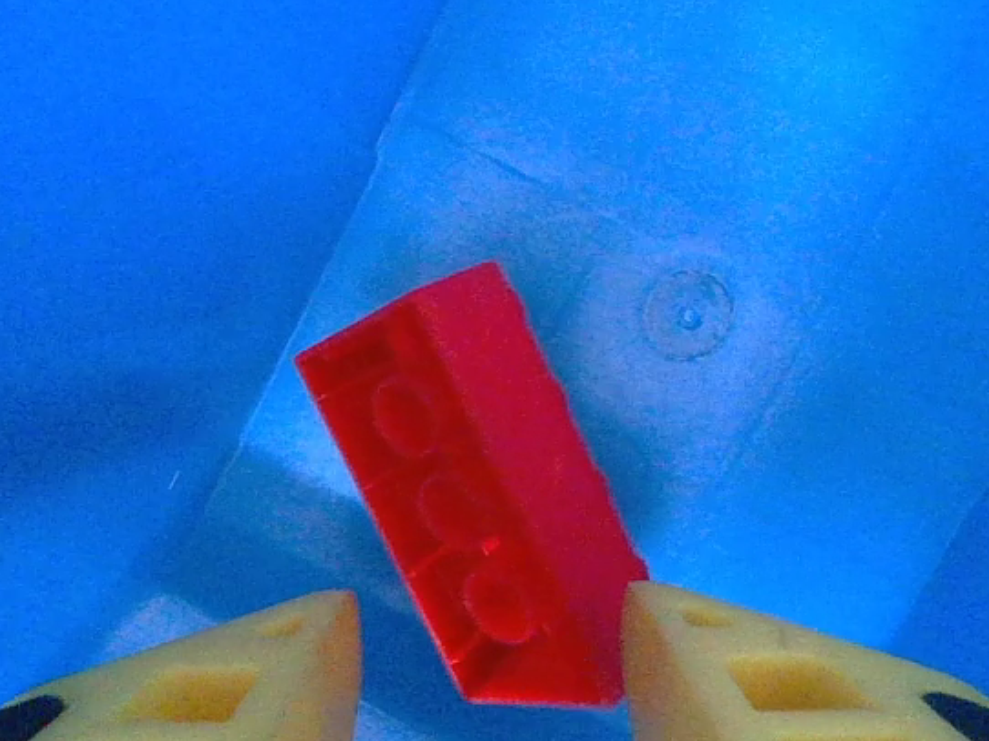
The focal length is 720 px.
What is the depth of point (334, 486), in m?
0.13
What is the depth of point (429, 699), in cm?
13.6
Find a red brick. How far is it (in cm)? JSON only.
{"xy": [473, 488], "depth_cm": 10.3}
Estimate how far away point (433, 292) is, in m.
0.10
